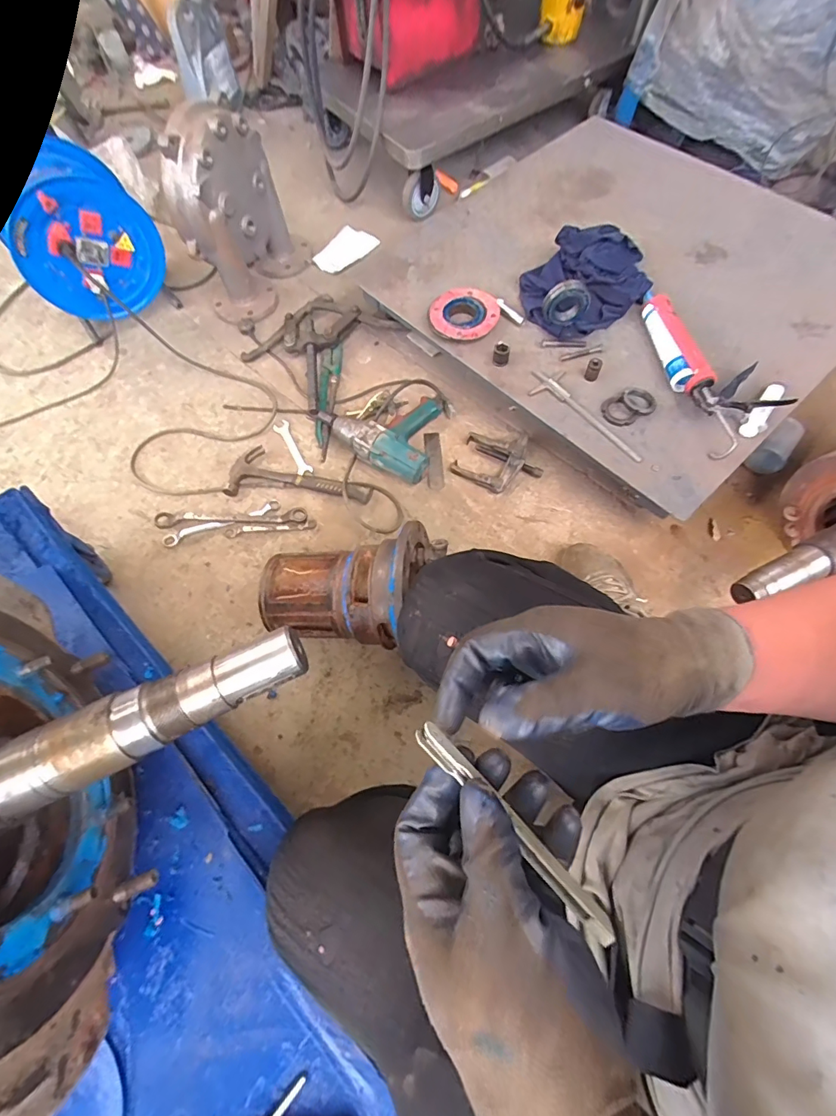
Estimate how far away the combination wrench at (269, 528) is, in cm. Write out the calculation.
Edge pixels: (224, 532), (316, 523)
True size across the line of sight ≈ 19.7 cm
Size in the image = √((316 - 224)² + (532 - 523)²) = 92 px
Focal length ≈ 450 px
Distance from the camera = focal length · true size / size in the image = 450 · 19.7 / 92 = 96.4 cm
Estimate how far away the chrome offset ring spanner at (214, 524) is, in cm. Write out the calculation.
Edge pixels: (154, 523), (279, 510)
True size across the line of sight ≈ 27.1 cm
Size in the image = √((279 - 154)² + (523 - 510)²) = 126 px
Distance from the camera = focal length · true size / size in the image = 450 · 27.1 / 126 = 96.8 cm
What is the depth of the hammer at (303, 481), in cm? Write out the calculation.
Edge pixels: (228, 477), (371, 486)
True size across the line of sight ≈ 31.9 cm
Size in the image = √((371 - 228)² + (486 - 477)²) = 143 px
Distance from the camera = focal length · true size / size in the image = 450 · 31.9 / 143 = 100.4 cm
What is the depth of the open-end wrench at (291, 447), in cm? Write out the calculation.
Edge pixels: (278, 422), (306, 474)
True size across the line of sight ≈ 13.7 cm
Size in the image = √((306 - 278)² + (474 - 422)²) = 59 px
Distance from the camera = focal length · true size / size in the image = 450 · 13.7 / 59 = 104.5 cm
